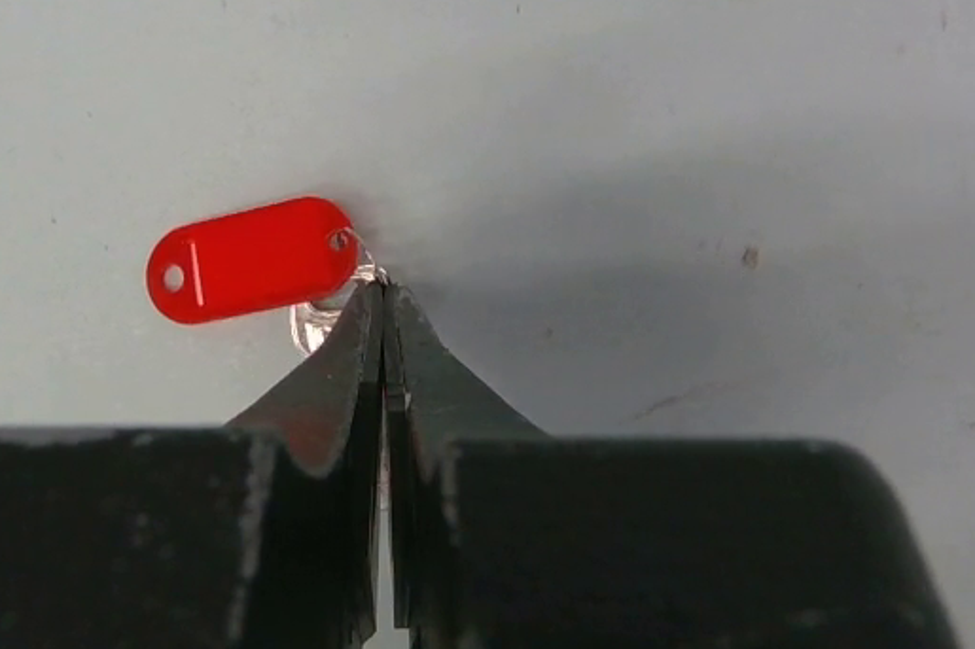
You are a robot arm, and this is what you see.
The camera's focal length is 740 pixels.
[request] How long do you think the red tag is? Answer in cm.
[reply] 4.7 centimeters.
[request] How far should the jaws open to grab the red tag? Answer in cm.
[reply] 2.1 centimeters.
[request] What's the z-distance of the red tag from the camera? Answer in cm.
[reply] 15.8 centimeters.
